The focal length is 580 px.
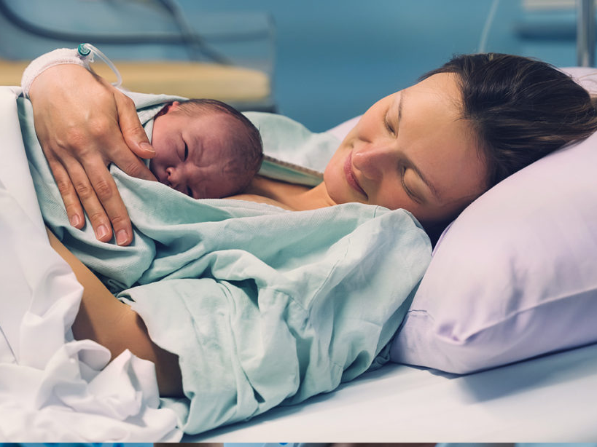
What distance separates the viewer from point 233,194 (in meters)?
0.96

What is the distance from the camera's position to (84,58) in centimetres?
94

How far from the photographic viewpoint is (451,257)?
2.30ft

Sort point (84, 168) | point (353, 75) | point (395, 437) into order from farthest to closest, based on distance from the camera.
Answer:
point (353, 75)
point (84, 168)
point (395, 437)

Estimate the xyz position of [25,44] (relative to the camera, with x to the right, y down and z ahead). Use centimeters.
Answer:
(-107, -71, 227)

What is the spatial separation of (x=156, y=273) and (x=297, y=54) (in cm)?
174

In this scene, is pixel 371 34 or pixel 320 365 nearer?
pixel 320 365

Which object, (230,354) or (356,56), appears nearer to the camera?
(230,354)

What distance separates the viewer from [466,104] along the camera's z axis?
0.85 m

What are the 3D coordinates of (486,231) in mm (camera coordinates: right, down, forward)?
(221, 9, 693)

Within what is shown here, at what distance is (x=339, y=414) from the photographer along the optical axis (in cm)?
63

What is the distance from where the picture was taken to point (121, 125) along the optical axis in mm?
826

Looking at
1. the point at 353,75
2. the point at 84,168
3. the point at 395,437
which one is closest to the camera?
the point at 395,437

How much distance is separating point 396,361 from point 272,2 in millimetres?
1888

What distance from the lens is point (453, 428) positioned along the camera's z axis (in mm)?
595

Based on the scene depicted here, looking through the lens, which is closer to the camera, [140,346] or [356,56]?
[140,346]

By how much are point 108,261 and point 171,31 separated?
1942mm

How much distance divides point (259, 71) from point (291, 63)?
134 mm

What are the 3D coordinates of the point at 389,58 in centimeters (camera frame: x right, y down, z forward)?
(36, -65, 231)

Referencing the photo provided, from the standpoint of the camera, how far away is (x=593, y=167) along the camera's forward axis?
0.73 metres

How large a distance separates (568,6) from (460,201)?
5.43 ft

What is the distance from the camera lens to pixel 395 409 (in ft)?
2.05

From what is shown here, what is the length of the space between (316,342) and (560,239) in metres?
0.30
